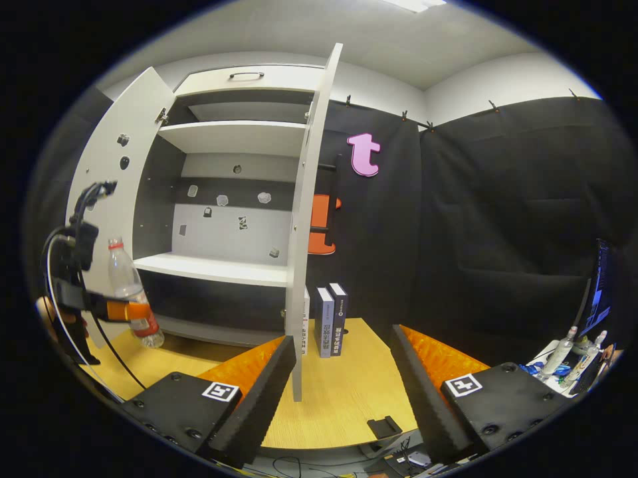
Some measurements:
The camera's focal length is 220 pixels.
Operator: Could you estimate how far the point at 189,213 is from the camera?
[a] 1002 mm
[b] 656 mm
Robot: [b]
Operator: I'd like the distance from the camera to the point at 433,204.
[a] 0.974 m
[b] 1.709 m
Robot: [a]
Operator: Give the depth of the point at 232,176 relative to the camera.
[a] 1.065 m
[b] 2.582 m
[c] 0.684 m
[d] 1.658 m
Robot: [c]
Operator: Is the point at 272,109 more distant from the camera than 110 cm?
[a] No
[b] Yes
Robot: [a]
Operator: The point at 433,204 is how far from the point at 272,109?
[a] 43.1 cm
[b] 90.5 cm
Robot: [b]
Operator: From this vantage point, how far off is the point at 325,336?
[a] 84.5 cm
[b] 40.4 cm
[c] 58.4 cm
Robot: [c]
